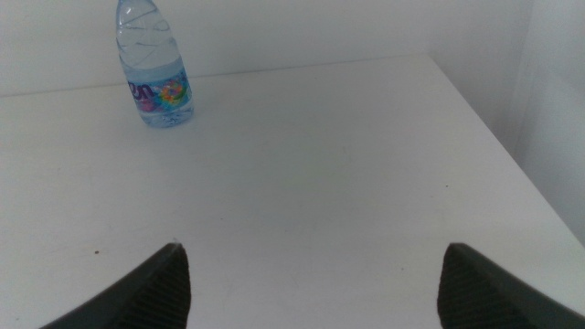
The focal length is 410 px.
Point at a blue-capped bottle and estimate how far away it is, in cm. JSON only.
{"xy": [151, 59], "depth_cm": 45.0}
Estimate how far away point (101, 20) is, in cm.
56.6
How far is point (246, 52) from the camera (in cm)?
59.9
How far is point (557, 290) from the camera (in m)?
0.267
